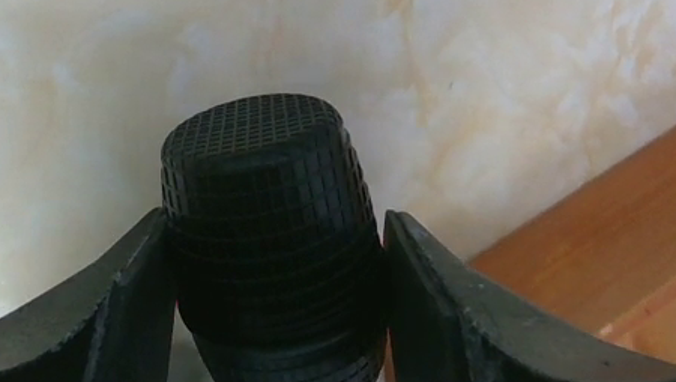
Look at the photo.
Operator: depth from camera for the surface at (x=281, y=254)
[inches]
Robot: I'd say 4.6 inches.
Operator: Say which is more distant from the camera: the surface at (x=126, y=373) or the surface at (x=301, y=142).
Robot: The more distant is the surface at (x=301, y=142).
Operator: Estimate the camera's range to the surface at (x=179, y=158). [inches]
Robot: Around 4.6 inches.
